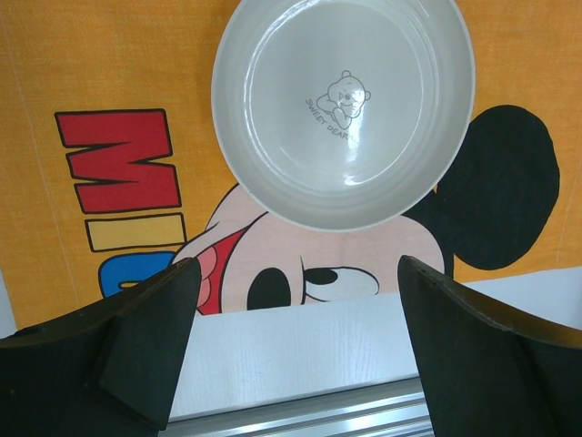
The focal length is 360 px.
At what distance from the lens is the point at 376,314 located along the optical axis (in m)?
0.362

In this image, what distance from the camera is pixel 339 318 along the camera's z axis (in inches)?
13.93

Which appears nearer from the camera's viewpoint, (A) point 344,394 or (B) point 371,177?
(B) point 371,177

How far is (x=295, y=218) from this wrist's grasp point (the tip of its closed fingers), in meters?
0.134

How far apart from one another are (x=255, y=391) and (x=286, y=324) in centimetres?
8.6

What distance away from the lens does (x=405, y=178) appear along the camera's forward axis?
0.301 metres

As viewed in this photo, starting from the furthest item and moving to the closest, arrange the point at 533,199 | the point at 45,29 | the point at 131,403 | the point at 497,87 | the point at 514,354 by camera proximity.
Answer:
the point at 533,199 > the point at 497,87 > the point at 45,29 > the point at 131,403 > the point at 514,354

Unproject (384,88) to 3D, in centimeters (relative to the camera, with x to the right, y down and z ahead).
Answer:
(7.0, -10.3, 27.9)

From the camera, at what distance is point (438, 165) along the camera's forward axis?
291 mm

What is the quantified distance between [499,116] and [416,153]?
85 millimetres

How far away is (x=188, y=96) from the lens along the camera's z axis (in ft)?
0.841

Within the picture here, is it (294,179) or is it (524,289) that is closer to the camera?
(294,179)

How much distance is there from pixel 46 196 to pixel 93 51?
0.110 meters

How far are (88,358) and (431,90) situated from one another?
0.291 m

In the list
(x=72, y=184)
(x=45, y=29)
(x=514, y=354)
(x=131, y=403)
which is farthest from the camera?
(x=72, y=184)

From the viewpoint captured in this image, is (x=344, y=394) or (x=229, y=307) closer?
(x=229, y=307)

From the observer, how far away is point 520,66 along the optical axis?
29.7 centimetres

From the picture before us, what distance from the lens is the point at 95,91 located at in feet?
0.802

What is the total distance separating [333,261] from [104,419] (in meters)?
0.261

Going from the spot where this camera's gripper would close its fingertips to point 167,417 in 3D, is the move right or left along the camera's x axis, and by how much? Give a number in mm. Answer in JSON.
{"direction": "left", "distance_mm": 42}

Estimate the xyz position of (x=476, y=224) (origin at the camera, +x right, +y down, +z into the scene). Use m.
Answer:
(0.177, 0.005, 0.345)

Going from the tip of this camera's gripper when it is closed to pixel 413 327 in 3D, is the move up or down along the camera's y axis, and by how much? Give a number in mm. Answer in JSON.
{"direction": "down", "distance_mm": 20}

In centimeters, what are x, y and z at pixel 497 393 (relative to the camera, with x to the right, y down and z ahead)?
(4.2, 3.7, 7.4)

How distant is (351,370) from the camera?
38.2 centimetres

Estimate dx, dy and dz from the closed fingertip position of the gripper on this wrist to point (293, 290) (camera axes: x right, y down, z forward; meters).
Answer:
(-0.003, 0.048, 0.182)

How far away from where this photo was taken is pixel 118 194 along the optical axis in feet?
0.888

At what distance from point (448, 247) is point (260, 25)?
0.850 ft
